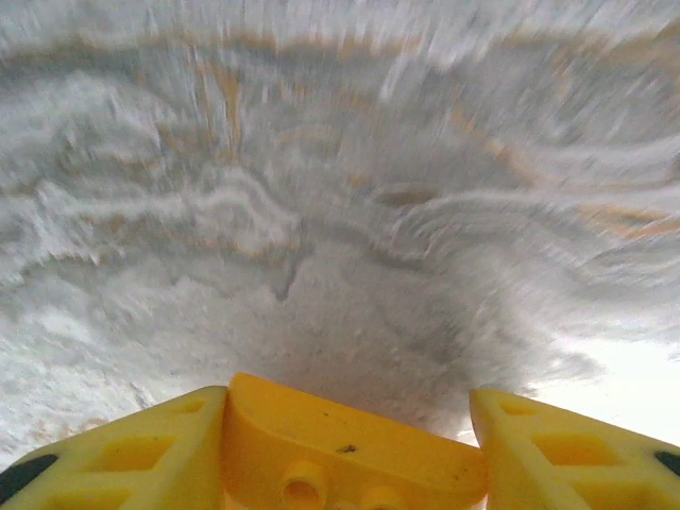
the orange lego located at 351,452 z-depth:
7.8 centimetres
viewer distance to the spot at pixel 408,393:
11.2 centimetres
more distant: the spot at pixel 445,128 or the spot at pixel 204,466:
The spot at pixel 445,128
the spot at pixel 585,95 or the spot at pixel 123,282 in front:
The spot at pixel 585,95
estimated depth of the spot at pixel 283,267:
11.1 centimetres
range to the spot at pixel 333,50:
10.1 centimetres
